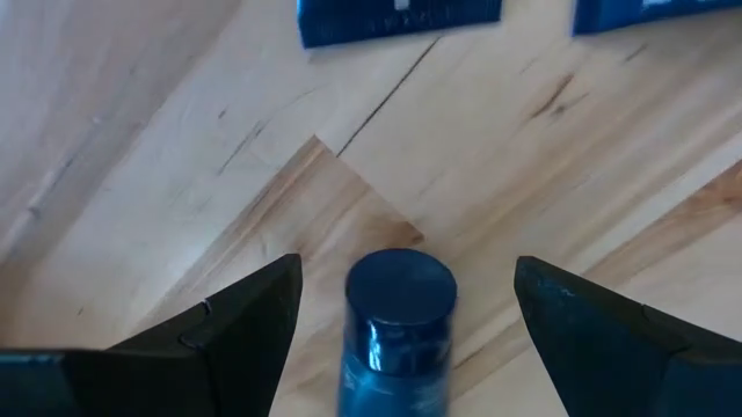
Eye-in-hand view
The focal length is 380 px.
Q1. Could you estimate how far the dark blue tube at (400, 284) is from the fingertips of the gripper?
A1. 2.0 cm

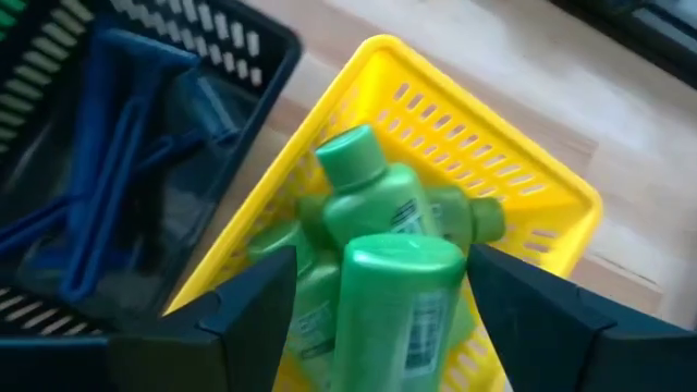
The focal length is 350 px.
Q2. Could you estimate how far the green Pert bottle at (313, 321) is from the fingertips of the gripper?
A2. 3.6 cm

